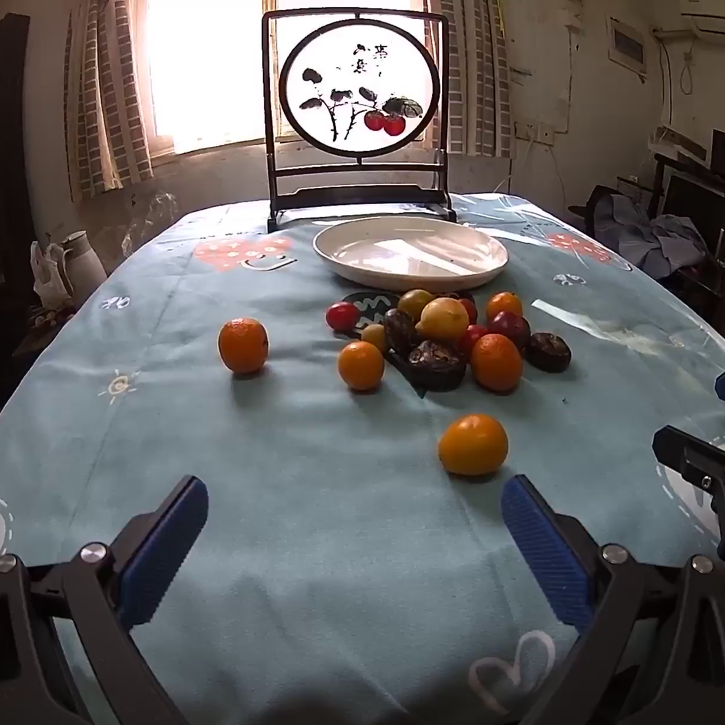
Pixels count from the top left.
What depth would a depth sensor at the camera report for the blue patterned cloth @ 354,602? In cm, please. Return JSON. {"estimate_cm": 14.5}
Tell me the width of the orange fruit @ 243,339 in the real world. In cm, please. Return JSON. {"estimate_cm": 4.0}
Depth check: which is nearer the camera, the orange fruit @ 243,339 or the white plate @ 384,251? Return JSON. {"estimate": "orange fruit"}
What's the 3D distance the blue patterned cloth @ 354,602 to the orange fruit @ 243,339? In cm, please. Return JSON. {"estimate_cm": 20.4}
